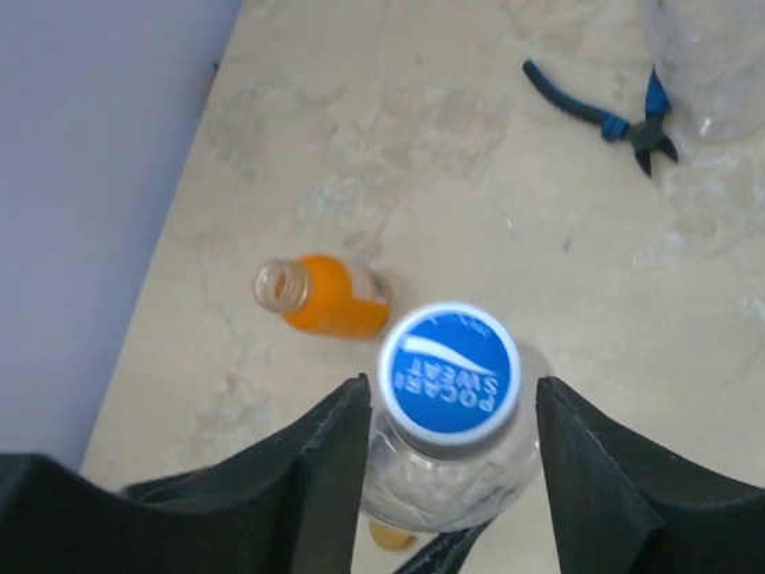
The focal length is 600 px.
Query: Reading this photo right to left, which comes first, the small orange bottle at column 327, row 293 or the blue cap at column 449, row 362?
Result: The blue cap
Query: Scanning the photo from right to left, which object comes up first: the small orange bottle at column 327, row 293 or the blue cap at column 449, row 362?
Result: The blue cap
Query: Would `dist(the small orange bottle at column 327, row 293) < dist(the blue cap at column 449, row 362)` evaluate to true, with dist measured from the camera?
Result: No
